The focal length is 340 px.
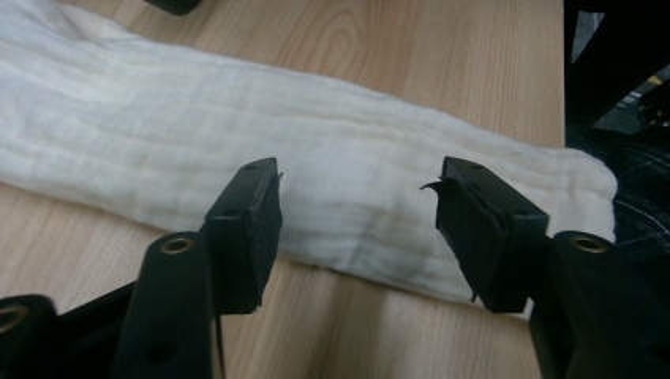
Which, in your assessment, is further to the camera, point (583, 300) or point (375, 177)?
point (375, 177)

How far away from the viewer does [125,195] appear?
0.11 metres

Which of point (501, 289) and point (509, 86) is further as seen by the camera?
point (509, 86)

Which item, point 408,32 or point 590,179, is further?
point 408,32

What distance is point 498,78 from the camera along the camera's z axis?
170mm

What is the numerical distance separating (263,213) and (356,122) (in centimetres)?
6.7

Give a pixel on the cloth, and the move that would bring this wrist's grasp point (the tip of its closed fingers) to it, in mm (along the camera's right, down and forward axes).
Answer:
(316, 180), offset (-16, -5, 9)

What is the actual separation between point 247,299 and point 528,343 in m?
0.11

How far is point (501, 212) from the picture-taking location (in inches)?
2.81

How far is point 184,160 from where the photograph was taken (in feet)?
0.37

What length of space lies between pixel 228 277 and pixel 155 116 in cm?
7.2

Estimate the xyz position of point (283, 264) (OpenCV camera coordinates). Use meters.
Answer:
(-0.018, 0.026, 0.121)

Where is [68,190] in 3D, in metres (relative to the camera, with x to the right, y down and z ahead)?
(-0.085, 0.000, 0.109)

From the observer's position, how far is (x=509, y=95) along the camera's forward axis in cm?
16.7

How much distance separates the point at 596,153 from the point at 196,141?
311mm

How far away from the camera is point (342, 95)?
0.433 feet

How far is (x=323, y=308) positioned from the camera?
4.62 inches

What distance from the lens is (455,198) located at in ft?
0.29
